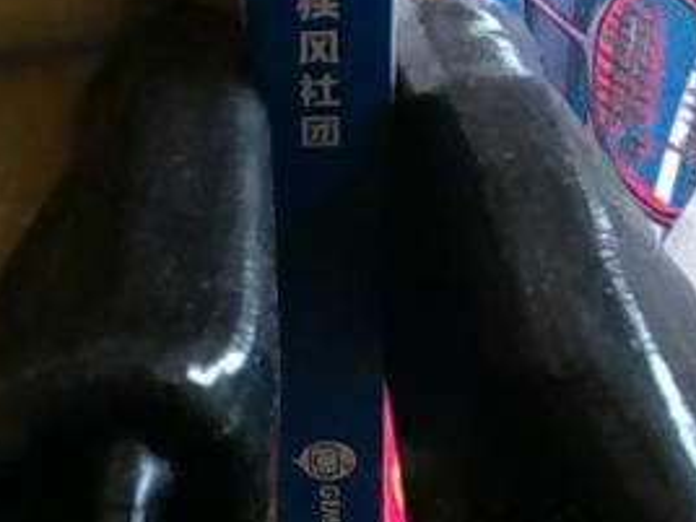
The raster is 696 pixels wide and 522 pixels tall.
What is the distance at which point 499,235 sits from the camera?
0.210ft

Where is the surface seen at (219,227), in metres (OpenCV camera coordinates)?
(-0.008, -0.002, 0.062)

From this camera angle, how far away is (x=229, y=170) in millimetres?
65

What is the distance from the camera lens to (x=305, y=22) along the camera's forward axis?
0.073 metres

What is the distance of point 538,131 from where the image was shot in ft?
0.229

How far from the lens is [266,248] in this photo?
0.205 feet

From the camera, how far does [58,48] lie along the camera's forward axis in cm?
8.1

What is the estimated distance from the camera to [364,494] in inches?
4.34

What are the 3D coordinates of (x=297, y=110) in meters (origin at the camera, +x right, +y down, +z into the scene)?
(-0.004, -0.011, 0.077)

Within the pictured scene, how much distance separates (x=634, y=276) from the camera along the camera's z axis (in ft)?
0.207

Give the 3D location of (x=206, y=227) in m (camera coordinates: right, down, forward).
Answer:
(-0.009, -0.002, 0.062)

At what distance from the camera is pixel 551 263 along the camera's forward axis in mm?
63
